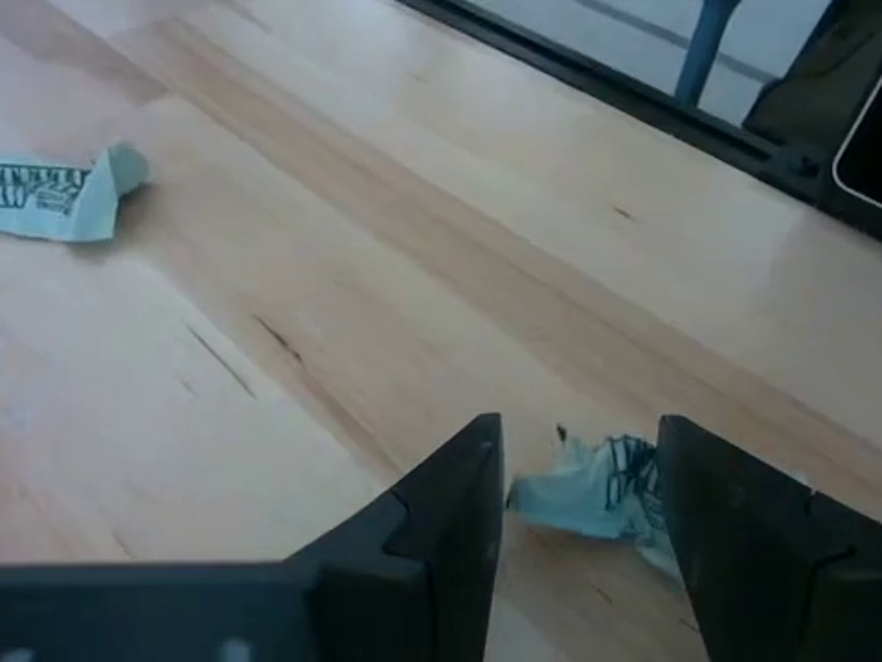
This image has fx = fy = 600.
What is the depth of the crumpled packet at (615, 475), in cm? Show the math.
Real span ≈ 1.9 cm
Opposite edges: (592, 537), (631, 436)
Apparent span = sqrt((631 - 592)^2 + (537 - 436)^2) = 108 px
Distance from the camera = focal length * real span / apparent span = 600 * 1.9 / 108 = 10.6 cm
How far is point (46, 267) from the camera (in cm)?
14.4
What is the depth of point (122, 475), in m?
0.11
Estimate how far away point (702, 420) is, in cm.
13.0
